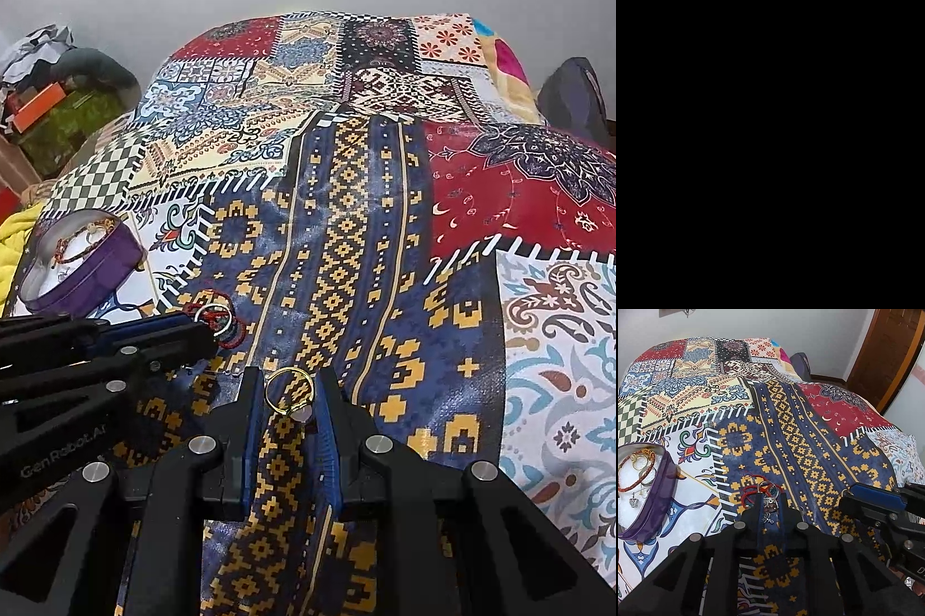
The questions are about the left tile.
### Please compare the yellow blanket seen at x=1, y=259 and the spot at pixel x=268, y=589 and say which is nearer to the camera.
spot at pixel x=268, y=589

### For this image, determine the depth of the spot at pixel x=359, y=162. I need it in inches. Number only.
8.3

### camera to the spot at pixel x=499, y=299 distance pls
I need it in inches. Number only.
4.3

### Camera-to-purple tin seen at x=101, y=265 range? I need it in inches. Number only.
8.1

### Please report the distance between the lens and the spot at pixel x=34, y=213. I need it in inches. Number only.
18.3

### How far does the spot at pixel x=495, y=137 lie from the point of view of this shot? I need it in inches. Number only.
7.2

